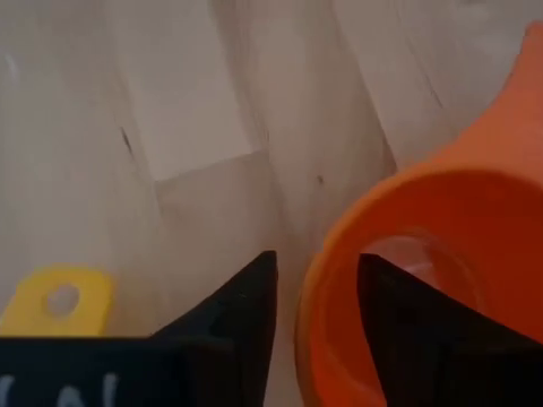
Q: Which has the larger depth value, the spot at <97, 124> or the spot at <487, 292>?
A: the spot at <97, 124>
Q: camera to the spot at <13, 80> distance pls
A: It's roughly 15.0 cm from the lens.
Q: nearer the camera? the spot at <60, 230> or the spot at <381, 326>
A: The spot at <381, 326> is nearer the lens.
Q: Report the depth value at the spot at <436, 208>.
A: Close to 11.4 cm.
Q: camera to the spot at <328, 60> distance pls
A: I'd say 15.1 cm.
